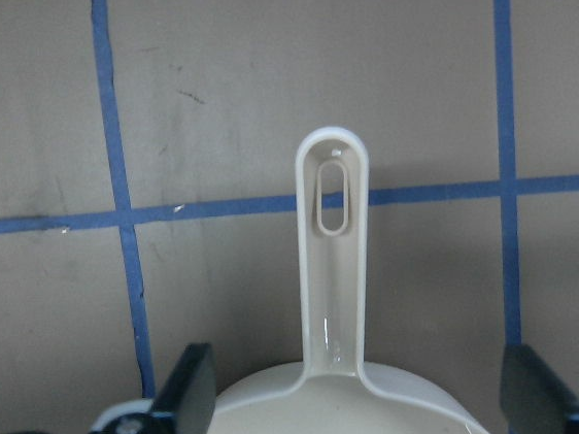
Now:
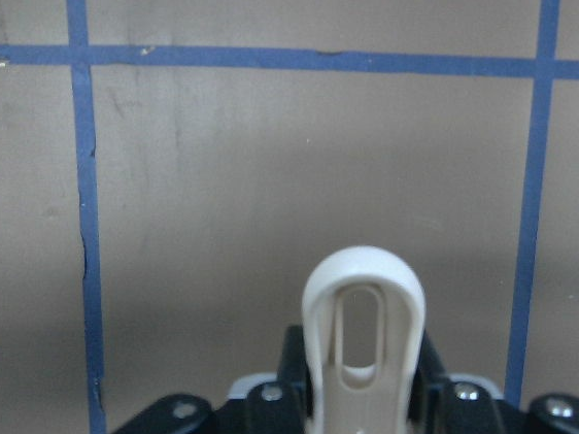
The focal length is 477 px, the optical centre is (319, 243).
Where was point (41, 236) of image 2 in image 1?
[106, 365]
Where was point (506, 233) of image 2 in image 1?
[493, 327]
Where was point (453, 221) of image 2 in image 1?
[446, 321]
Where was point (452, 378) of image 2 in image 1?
on the gripper
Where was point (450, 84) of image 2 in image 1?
[429, 208]
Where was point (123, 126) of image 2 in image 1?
[164, 270]
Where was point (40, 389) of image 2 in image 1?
out of view
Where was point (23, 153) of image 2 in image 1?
[86, 299]
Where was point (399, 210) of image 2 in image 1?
[398, 317]
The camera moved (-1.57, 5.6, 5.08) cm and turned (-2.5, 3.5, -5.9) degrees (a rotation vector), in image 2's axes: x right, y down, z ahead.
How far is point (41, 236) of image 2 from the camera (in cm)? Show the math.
Match in image 1: (106, 365)
Lens distortion: small
Without the rotation = (106, 365) rotated by (2.5, -3.5, 5.9) degrees = (62, 322)
Shift in y = 322 − 236 = 86 px
Pixels from centre = 322 − 243 = 79 px
Depth = (focal length × move down − pixels from centre × move ahead) / shift = (477 × 5.6 − 79 × 5.08) / 86 = (2671.2 − 401.32) / 86 = 2269.88 / 86 = 26.4 cm
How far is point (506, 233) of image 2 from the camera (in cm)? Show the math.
Match in image 1: (493, 327)
Lens distortion: small
Without the rotation = (493, 327) rotated by (2.5, -3.5, 5.9) degrees = (451, 320)
Shift in y = 320 − 233 = 87 px
Pixels from centre = 320 − 243 = 77 px
Depth = (focal length × move down − pixels from centre × move ahead) / shift = (477 × 5.6 − 77 × 5.08) / 87 = (2671.2 − 391.16) / 87 = 2280.04 / 87 = 26.2 cm
